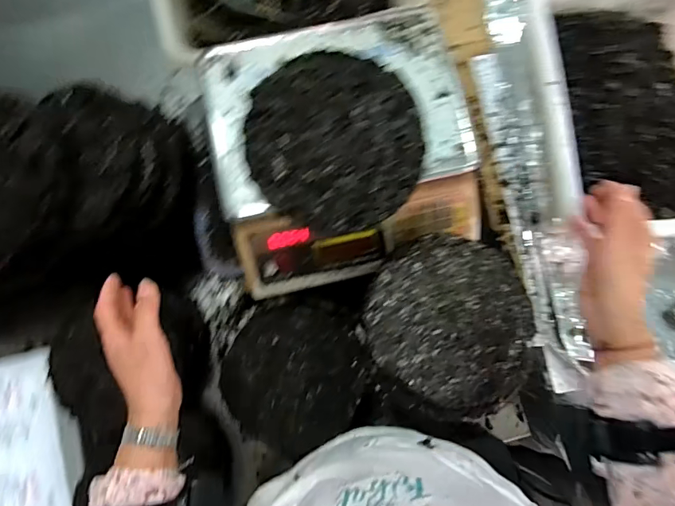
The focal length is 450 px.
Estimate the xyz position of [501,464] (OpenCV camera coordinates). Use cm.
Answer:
(22.6, 29.2, 61.9)

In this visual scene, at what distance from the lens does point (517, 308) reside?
56.2 cm

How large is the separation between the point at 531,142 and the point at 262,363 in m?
0.522

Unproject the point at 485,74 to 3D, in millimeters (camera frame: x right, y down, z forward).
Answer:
(230, -276, 693)

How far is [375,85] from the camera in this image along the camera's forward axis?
0.532 metres

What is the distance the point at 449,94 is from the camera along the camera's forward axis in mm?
574

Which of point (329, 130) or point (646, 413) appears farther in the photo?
point (329, 130)

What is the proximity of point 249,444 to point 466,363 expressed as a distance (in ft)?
1.454

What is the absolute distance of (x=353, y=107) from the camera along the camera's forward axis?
51.5cm

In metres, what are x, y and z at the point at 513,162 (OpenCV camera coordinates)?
(0.262, -0.134, 0.667)

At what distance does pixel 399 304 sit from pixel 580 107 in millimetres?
372

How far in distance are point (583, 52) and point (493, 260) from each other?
31.9 centimetres

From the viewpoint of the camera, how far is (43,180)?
55.2 centimetres

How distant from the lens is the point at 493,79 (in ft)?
2.266

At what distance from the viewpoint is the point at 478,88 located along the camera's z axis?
2.270ft

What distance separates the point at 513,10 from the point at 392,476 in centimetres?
70.7

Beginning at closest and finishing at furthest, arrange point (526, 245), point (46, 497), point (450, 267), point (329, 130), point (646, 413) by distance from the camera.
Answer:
point (646, 413)
point (329, 130)
point (450, 267)
point (526, 245)
point (46, 497)

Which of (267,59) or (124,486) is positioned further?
(267,59)

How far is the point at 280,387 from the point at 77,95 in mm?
507

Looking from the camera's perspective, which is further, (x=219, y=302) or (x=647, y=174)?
(x=219, y=302)

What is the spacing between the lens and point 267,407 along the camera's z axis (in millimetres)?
665

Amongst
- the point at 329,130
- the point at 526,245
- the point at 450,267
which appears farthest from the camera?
the point at 526,245

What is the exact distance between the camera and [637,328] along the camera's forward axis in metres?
0.401
